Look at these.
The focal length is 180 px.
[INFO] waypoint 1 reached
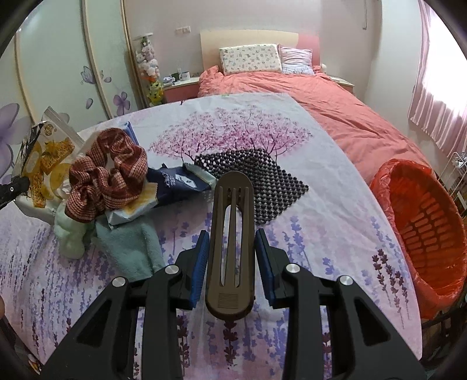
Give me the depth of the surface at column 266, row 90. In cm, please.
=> 120.9
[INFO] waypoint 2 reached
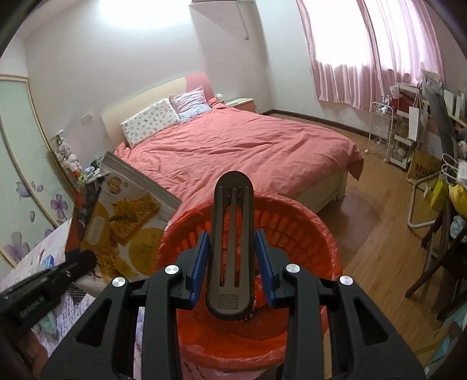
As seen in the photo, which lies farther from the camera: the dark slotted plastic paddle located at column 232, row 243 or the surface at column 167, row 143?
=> surface at column 167, row 143
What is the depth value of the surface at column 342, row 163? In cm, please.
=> 84.8
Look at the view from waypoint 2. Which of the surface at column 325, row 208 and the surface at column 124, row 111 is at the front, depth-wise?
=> surface at column 325, row 208
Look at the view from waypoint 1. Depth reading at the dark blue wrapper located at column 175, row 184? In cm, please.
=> 15.1
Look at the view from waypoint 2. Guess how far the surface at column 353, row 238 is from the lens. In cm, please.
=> 88.9
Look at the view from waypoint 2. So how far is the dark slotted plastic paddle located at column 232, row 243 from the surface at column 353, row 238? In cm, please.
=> 109.1
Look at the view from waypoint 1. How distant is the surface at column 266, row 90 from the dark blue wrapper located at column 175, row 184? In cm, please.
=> 133.3
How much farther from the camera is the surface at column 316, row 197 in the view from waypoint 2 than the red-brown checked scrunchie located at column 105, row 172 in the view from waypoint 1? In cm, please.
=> 79.5
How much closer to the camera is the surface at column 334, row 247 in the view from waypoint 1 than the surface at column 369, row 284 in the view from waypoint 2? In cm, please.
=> 50.6
